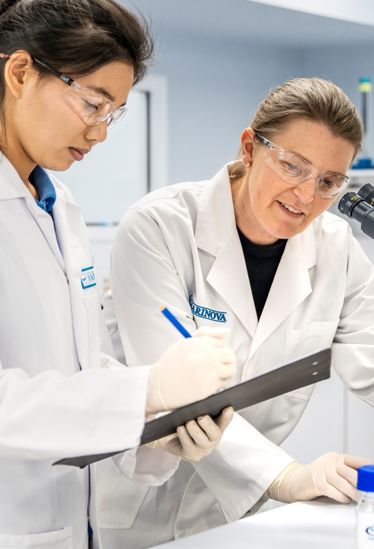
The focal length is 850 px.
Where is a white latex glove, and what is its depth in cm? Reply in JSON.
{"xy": [190, 370], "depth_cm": 86.6}
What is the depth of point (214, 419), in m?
1.01
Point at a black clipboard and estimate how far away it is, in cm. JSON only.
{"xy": [229, 397], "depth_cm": 93.6}
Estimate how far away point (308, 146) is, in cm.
122.5
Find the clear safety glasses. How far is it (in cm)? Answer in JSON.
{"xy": [302, 170], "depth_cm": 123.3}
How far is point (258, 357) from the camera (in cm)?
128.7
